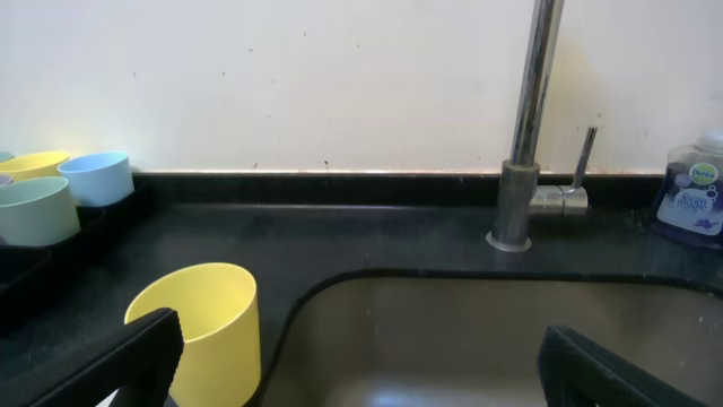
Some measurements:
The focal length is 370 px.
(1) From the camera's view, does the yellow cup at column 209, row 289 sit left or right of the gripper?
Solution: Left
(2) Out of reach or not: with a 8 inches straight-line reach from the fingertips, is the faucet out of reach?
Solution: Yes
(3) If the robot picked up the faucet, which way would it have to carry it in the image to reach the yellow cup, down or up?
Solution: Down
